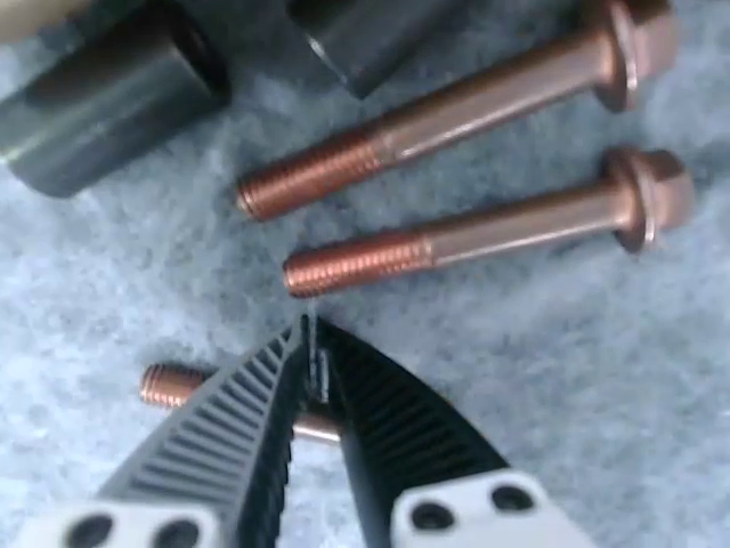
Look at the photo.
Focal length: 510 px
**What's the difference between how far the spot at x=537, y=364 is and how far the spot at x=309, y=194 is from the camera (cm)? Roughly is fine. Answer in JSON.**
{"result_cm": 3}

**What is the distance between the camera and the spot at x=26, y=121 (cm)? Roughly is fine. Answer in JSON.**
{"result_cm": 9}

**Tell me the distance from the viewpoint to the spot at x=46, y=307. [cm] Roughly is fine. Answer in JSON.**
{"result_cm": 12}

